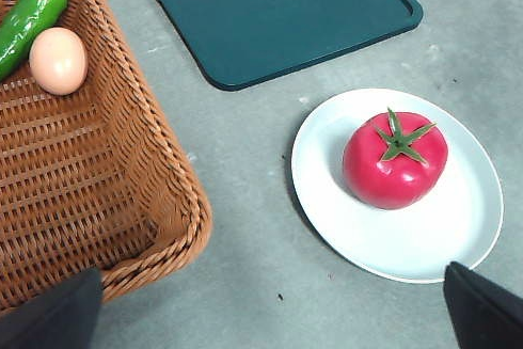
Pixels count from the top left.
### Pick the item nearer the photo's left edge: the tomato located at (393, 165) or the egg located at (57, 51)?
the egg

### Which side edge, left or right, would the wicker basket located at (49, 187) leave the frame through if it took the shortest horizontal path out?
left

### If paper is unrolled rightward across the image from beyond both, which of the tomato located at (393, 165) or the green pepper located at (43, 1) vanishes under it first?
the green pepper

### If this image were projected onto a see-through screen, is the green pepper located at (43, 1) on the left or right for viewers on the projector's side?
left

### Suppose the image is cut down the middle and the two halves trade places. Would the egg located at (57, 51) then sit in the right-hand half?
yes

